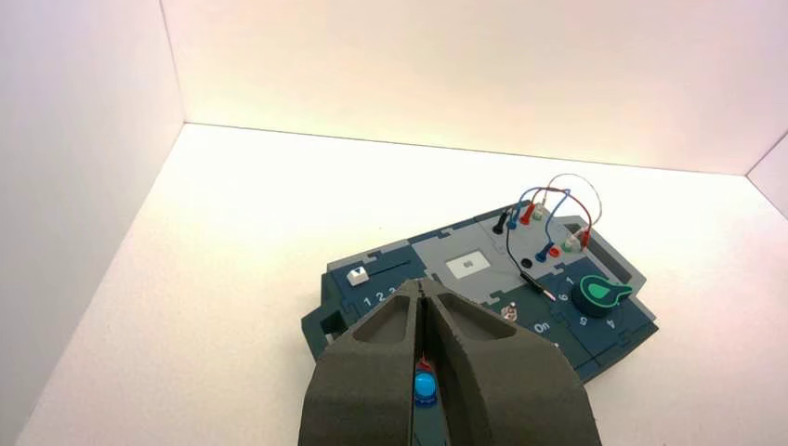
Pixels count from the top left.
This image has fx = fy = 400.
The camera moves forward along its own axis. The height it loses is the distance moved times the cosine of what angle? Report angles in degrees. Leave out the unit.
44
